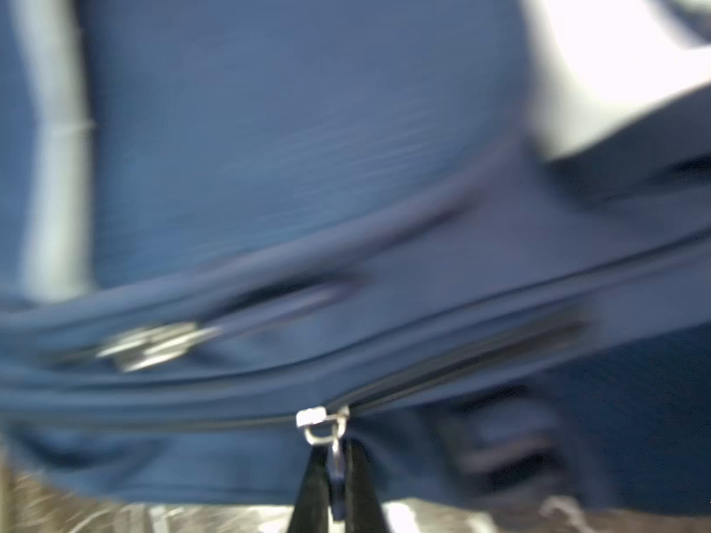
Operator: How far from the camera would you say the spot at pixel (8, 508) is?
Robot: 18.3 centimeters
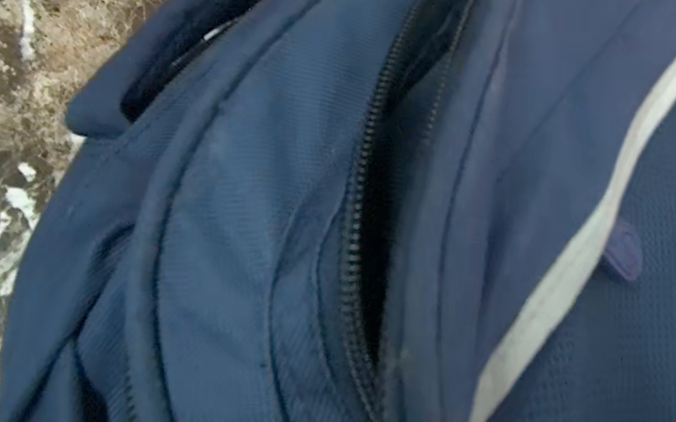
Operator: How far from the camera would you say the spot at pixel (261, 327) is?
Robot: 12.5 centimeters
